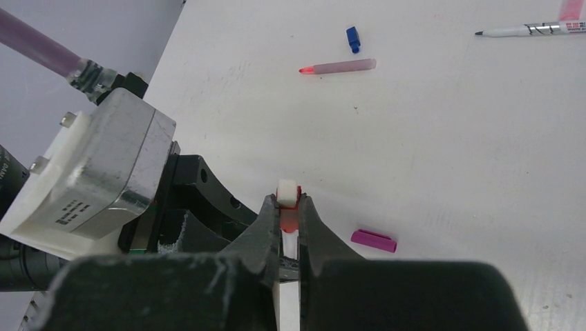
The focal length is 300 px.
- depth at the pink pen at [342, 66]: 371 millimeters
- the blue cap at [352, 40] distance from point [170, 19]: 560 millimeters
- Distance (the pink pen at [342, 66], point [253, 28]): 211 millimeters
